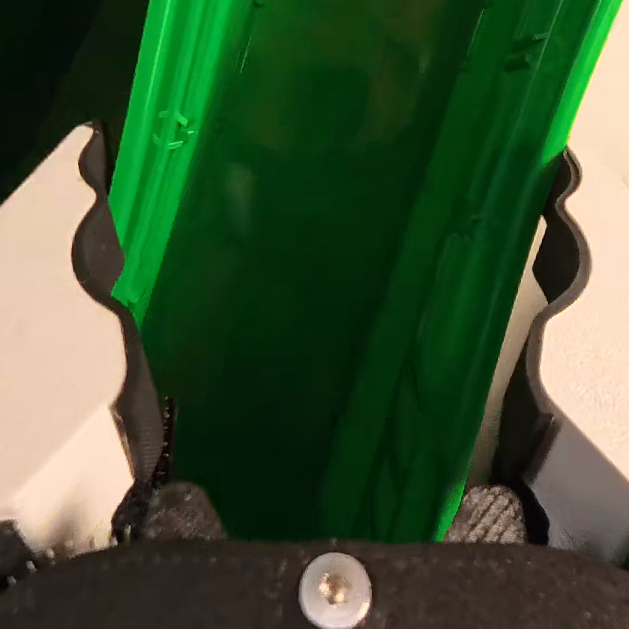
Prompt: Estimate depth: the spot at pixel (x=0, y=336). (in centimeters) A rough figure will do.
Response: Around 8 centimeters.

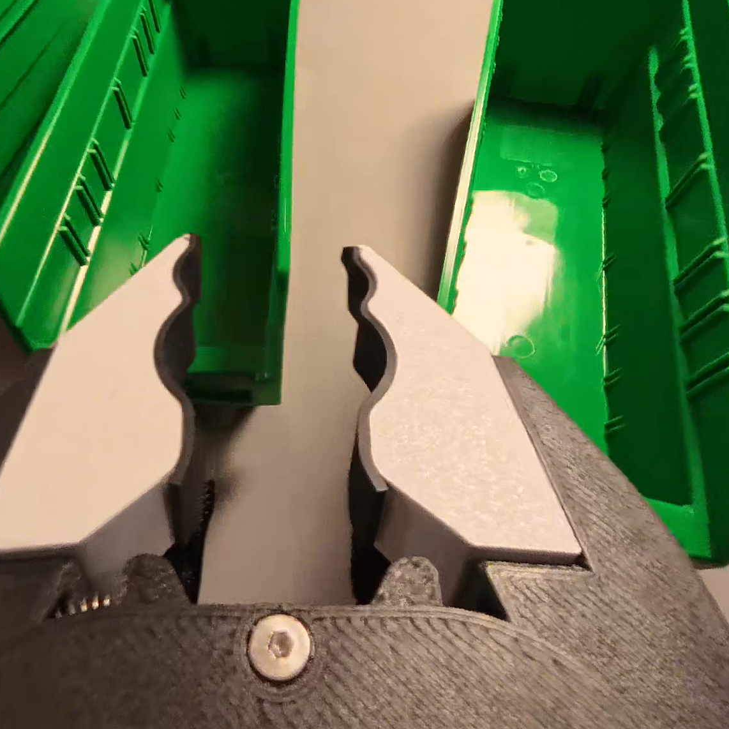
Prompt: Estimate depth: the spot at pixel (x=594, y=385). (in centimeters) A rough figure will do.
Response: Around 26 centimeters.

